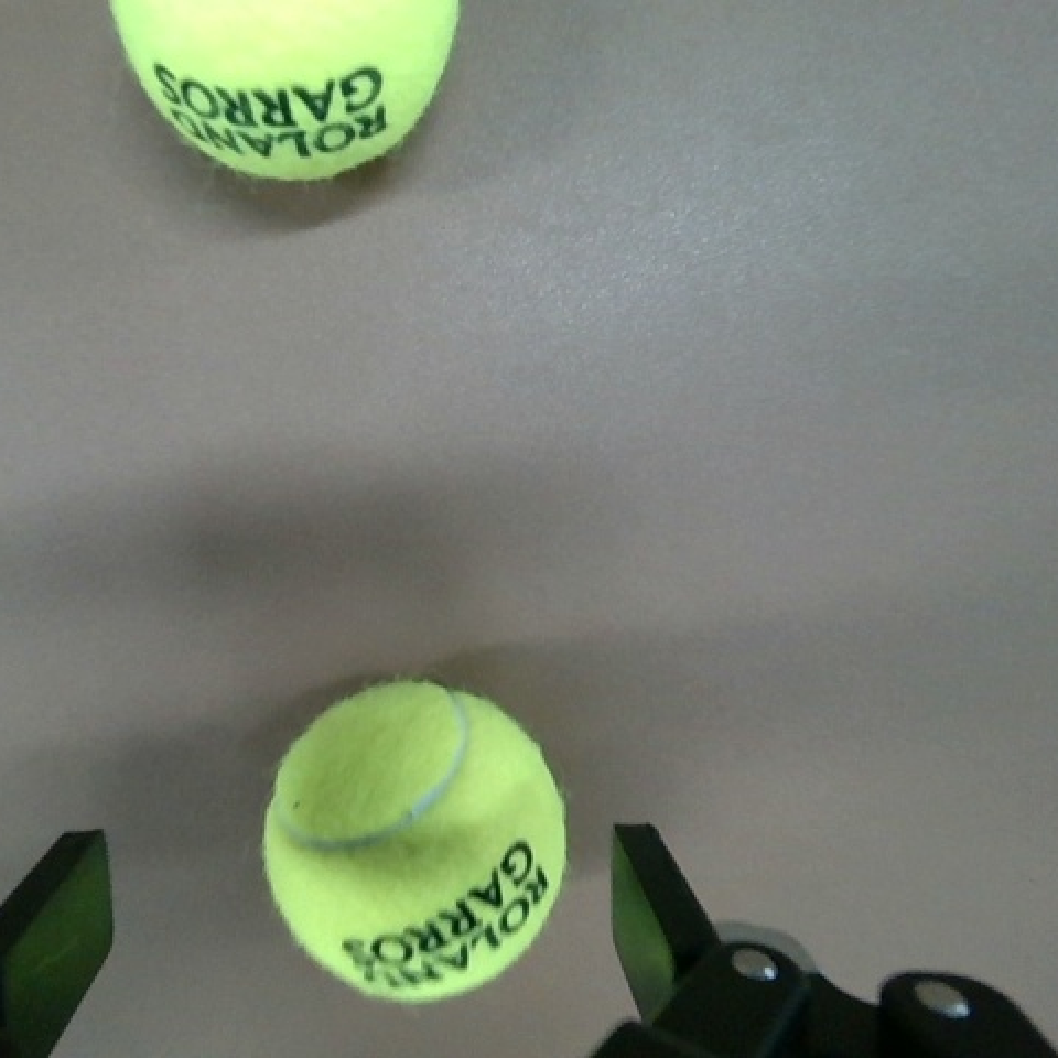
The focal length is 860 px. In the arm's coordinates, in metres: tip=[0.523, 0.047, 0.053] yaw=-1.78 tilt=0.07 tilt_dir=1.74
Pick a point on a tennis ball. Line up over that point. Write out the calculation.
Tennis ball: pixel (415, 816)
Where the gripper would land: (361, 841)
Offset right in the picture ≈ 0.010 m
Offset up in the picture ≈ 0.004 m
Picture right, in the arm's axes = (cos(yaw), sin(yaw)) = (cos(-1.78), sin(-1.78)) = (-0.208, -0.978)
Picture up, in the arm's axes = (-sin(yaw), cos(yaw)) = (0.978, -0.208)
Move = offset right · picture right + offset up · picture up = 0.010 · (-0.208, -0.978) + 0.004 · (0.978, -0.208) = (0.002, -0.011) m
Goal = tip + move = (0.523, 0.047) + (0.002, -0.011) = (0.525, 0.036) m
Length of the move = √(0.002² + (-0.011)²) = 0.011 m
Lined up to begin with (within 0.02 m)? 0.011 < 0.02, so yes
